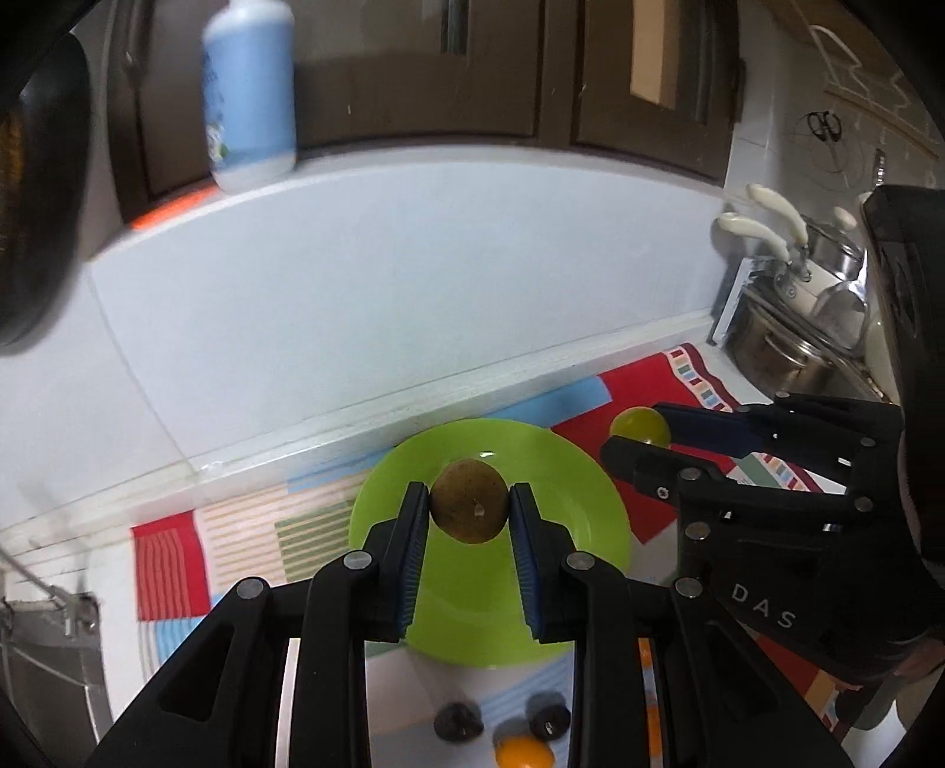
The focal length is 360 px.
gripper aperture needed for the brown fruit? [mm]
26
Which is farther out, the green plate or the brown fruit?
green plate
